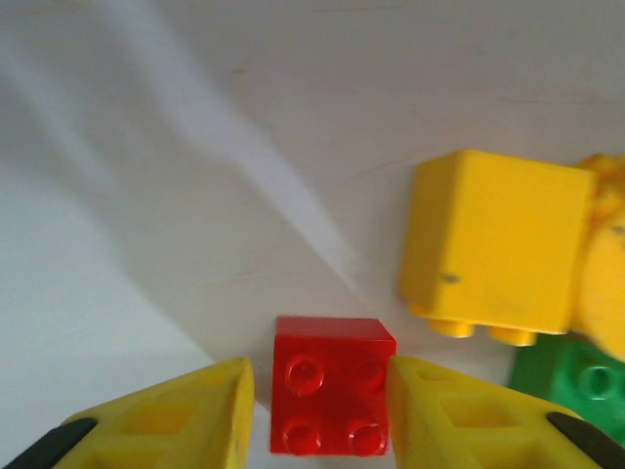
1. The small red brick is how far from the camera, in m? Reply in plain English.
About 0.094 meters from the camera.
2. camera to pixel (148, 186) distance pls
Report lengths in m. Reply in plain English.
0.110 meters.
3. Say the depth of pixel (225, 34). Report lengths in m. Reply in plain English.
It's 0.109 meters away.
